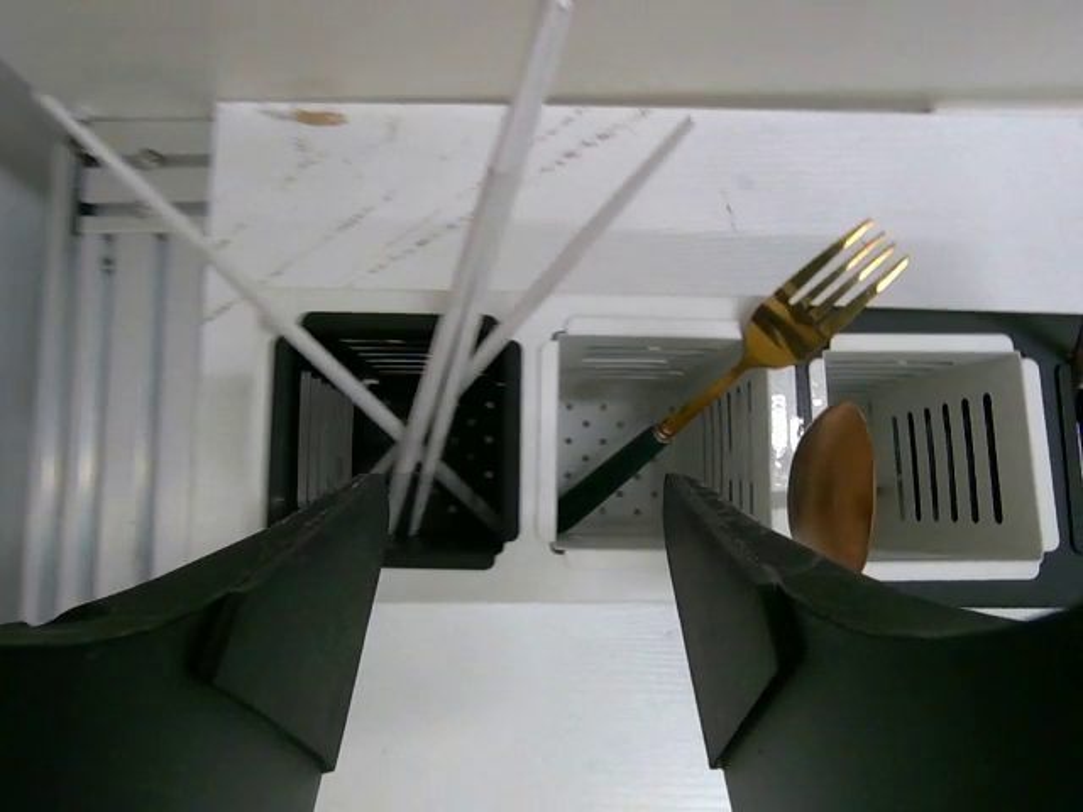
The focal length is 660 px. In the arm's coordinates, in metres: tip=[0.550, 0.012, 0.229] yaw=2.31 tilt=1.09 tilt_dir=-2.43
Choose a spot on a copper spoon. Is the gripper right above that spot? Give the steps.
Copper spoon: pixel (833, 472)
Spot straight below the gripper: (518, 506)
Offset right in the picture ~ 0.076 m
Offset up in the picture ~ 0.004 m
Picture right, in the arm's axes = (cos(yaw), sin(yaw)) = (cos(2.31), sin(2.31)) = (-0.674, 0.739)
Picture up, in the arm's axes = (-sin(yaw), cos(yaw)) = (-0.739, -0.674)
Move = offset right * picture right + offset up * picture up = 0.076 * (-0.674, 0.739) + 0.004 * (-0.739, -0.674) = (-0.054, 0.053) m
New position = tip + move = (0.550, 0.012) + (-0.054, 0.053) = (0.496, 0.065) m
Distance to move = sqrt((-0.054)**2 + 0.053**2) = 0.076 m
Lined up (within 0.02 m)? 0.076 >= 0.02, so no
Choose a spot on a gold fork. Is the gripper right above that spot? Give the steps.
Gold fork: pixel (796, 322)
Spot straight below the gripper: (518, 506)
Offset right in the picture ~ 0.093 m
Offset up in the picture ~ 0.060 m
Picture right, in the arm's axes = (cos(yaw), sin(yaw)) = (cos(2.31), sin(2.31)) = (-0.674, 0.739)
Picture up, in the arm's axes = (-sin(yaw), cos(yaw)) = (-0.739, -0.674)
Move = offset right * picture right + offset up * picture up = 0.093 * (-0.674, 0.739) + 0.060 * (-0.739, -0.674) = (-0.107, 0.028) m
New position = tip + move = (0.550, 0.012) + (-0.107, 0.028) = (0.443, 0.040) m
Distance to move = sqrt((-0.107)**2 + 0.028**2) = 0.111 m
Lined up (within 0.02 m)? 0.111 >= 0.02, so no
